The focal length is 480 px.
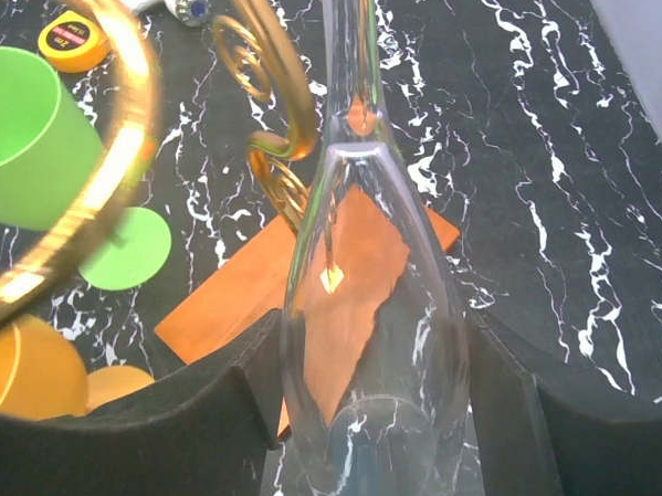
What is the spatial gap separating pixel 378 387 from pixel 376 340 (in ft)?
0.039

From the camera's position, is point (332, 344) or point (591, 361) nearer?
point (332, 344)

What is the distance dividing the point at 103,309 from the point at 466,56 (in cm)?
41.0

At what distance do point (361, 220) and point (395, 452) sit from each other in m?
0.059

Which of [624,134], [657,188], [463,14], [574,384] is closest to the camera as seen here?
[574,384]

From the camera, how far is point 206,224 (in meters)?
0.416

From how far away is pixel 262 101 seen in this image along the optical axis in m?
0.464

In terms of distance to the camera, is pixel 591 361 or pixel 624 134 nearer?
pixel 591 361

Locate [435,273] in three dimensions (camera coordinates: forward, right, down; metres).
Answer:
(0.114, 0.026, 0.006)

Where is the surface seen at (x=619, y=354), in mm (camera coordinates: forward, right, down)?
(345, 223, 82)

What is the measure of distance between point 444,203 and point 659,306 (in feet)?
0.638

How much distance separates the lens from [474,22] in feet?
1.655

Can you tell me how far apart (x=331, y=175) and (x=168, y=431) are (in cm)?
6.2

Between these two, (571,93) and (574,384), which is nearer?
(574,384)

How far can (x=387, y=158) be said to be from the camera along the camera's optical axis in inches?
4.13

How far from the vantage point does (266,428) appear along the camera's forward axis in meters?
0.112

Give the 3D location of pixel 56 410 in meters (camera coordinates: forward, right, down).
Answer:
(0.227, -0.122, 0.073)

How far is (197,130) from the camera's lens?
0.459m

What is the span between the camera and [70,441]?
0.153 feet

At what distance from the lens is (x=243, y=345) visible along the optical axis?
112 mm

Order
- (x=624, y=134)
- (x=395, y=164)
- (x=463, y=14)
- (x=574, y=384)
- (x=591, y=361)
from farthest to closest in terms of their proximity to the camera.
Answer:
1. (x=463, y=14)
2. (x=624, y=134)
3. (x=591, y=361)
4. (x=395, y=164)
5. (x=574, y=384)

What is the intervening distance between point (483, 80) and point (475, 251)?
19.1cm

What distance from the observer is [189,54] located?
502 millimetres
